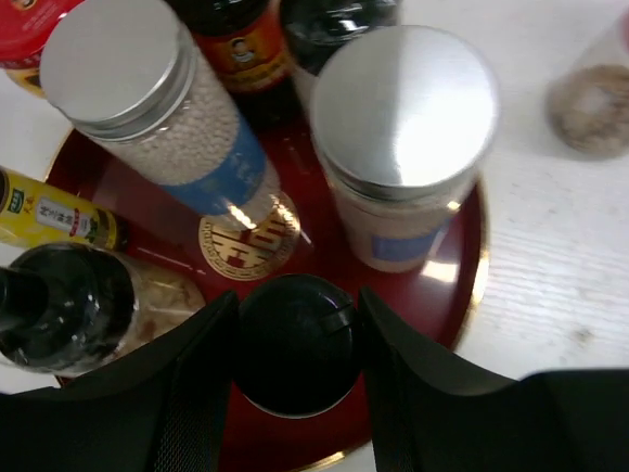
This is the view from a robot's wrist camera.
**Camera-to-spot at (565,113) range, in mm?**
261 mm

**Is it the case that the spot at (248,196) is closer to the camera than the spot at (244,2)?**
no

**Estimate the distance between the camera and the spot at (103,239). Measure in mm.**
279 mm

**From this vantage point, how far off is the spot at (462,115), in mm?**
127 mm

